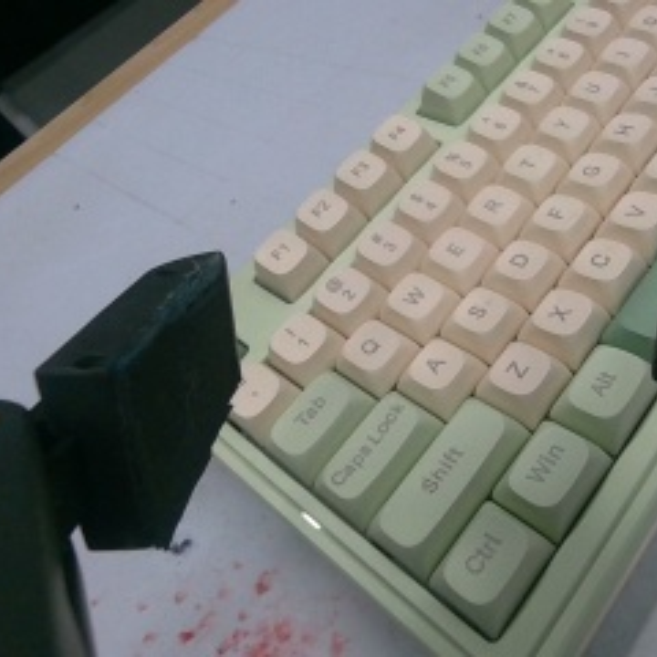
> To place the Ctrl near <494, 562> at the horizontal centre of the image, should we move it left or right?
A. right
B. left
B
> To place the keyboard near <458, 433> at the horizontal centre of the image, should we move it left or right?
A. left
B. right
A
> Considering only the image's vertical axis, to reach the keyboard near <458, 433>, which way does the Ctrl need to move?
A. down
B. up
B
